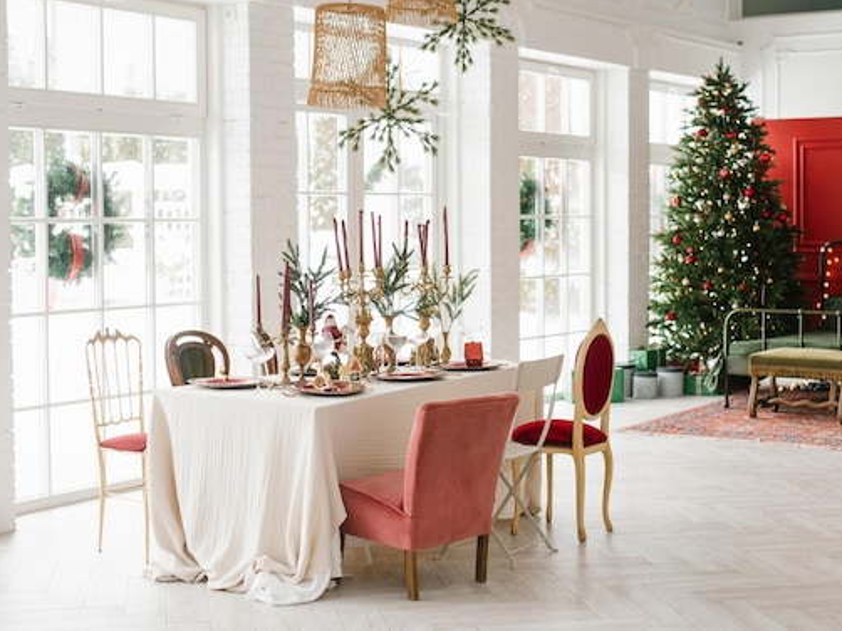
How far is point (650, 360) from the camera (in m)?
11.59
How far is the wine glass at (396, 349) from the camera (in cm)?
636.3
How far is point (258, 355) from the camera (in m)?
5.96
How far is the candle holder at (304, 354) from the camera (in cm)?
593.0
